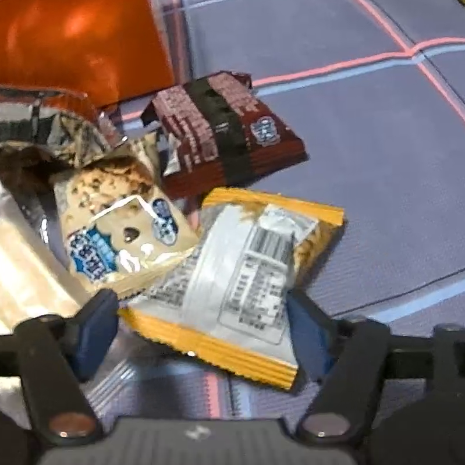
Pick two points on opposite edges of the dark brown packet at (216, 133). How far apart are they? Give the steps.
True size ≈ 6.3 cm
Edges: (159, 152), (277, 114)
Size in pixels = sqrt((277 - 159)^2 + (152 - 114)^2) = 124 px
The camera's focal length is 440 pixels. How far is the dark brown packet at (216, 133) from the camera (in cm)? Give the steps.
Depth = focal length * true size / size in pixels = 440 * 6.3 / 124 = 22.4 cm
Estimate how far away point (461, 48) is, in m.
0.264
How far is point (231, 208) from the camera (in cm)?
15.4
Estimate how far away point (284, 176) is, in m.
0.217
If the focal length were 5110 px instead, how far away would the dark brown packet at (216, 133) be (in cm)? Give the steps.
Depth = focal length * true size / size in pixels = 5110 * 6.3 / 124 = 259.6 cm
